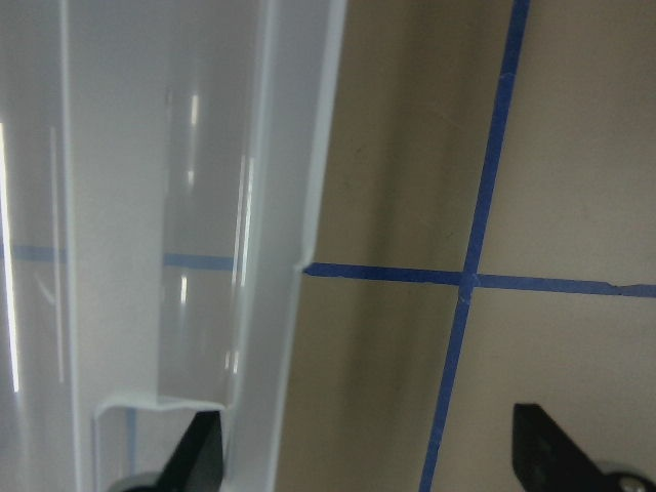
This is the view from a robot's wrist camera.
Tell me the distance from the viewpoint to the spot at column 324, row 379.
35.6 centimetres

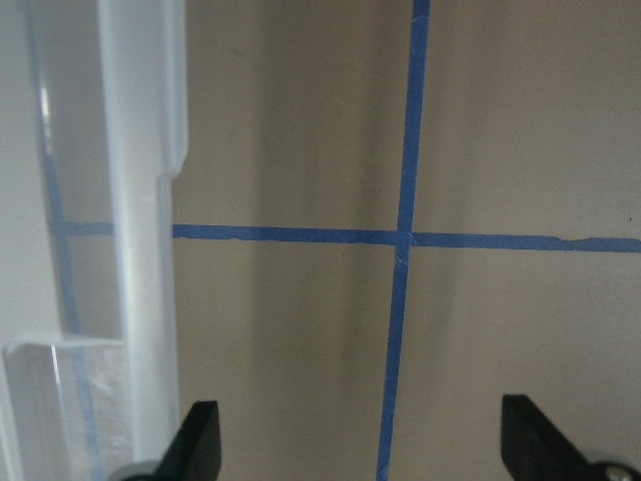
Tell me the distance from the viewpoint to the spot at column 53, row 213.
31.6 centimetres

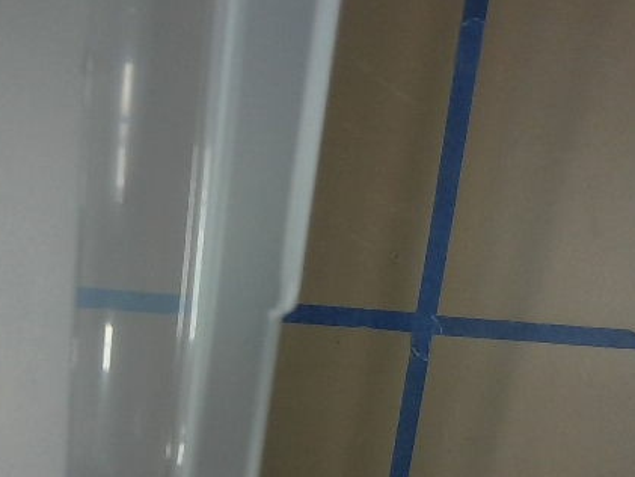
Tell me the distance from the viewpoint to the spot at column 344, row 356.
33.6 centimetres

